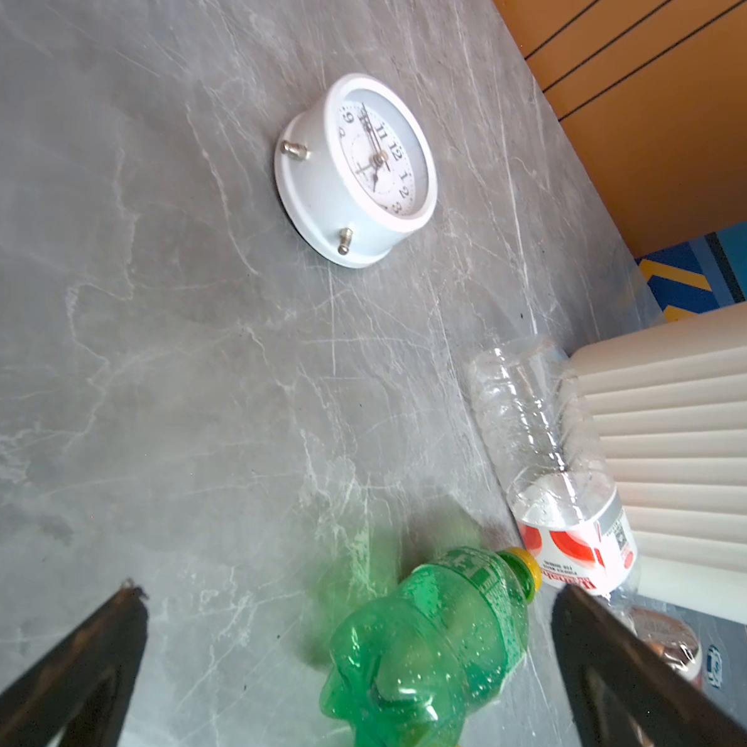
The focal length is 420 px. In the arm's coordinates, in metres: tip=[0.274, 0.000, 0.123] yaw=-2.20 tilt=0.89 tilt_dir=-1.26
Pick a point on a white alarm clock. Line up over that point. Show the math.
White alarm clock: at (355, 179)
Going straight down, the gripper lands at: (191, 544)
Gap right in the picture ~ 0.049 m
Gap up in the picture ~ 0.156 m
Picture right, in the arm's axes = (cos(yaw), sin(yaw)) = (cos(-2.20), sin(-2.20)) = (-0.589, -0.808)
Picture up, in the arm's axes = (-sin(yaw), cos(yaw)) = (0.808, -0.589)
Move = gap right * picture right + gap up * picture up = 0.049 * (-0.589, -0.808) + 0.156 * (0.808, -0.589) = (0.097, -0.131) m
New position = tip + move = (0.274, 0.000) + (0.097, -0.131) = (0.371, -0.131) m
Distance to move = sqrt(0.097**2 + (-0.131)**2) = 0.163 m
Lined up already (within 0.02 m)? 0.163 >= 0.02, so no
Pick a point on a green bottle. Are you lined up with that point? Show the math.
Green bottle: at (426, 650)
Going straight down, the gripper lands at: (191, 544)
Gap right in the picture ~ 0.078 m
Gap up in the picture ~ -0.039 m
Picture right, in the arm's axes = (cos(yaw), sin(yaw)) = (cos(-2.20), sin(-2.20)) = (-0.589, -0.808)
Picture up, in the arm's axes = (-sin(yaw), cos(yaw)) = (0.808, -0.589)
Move = gap right * picture right + gap up * picture up = 0.078 * (-0.589, -0.808) + (-0.039) * (0.808, -0.589) = (-0.077, -0.040) m
New position = tip + move = (0.274, 0.000) + (-0.077, -0.040) = (0.197, -0.040) m
Distance to move = sqrt((-0.077)**2 + (-0.040)**2) = 0.087 m
Lined up (within 0.02 m)? 0.087 >= 0.02, so no
